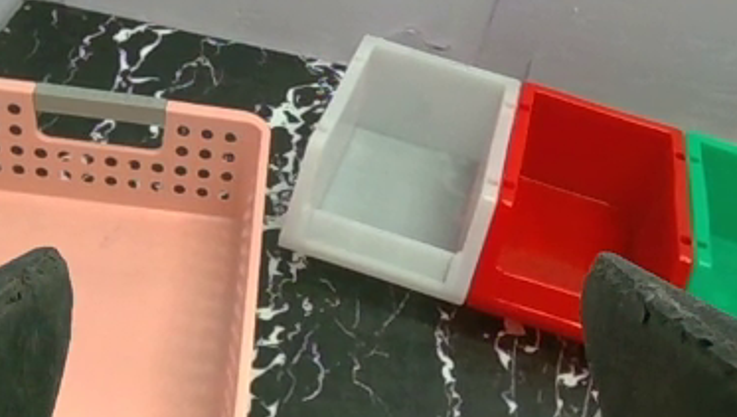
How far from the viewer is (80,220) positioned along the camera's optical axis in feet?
1.767

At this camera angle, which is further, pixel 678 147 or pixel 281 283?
pixel 678 147

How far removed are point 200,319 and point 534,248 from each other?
240 mm

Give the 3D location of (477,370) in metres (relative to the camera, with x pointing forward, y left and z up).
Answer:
(0.522, -0.065, -0.097)

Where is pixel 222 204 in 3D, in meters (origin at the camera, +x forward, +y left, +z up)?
(0.558, 0.096, 0.003)

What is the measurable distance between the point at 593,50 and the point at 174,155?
14.99 inches

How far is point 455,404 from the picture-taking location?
1.645ft

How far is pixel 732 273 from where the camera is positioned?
62.6 centimetres

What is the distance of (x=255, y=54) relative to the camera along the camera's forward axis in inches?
28.35

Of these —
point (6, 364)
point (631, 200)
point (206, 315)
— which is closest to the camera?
point (6, 364)

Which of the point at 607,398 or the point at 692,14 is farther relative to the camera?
the point at 692,14

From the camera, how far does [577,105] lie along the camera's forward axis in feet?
1.986

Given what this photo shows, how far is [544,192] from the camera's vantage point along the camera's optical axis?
0.650 meters

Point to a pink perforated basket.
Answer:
[89,283]

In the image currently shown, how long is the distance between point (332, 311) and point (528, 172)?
207 millimetres

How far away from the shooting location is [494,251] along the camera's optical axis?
51.8cm

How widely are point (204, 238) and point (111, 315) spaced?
0.083 metres

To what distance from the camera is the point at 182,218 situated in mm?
558
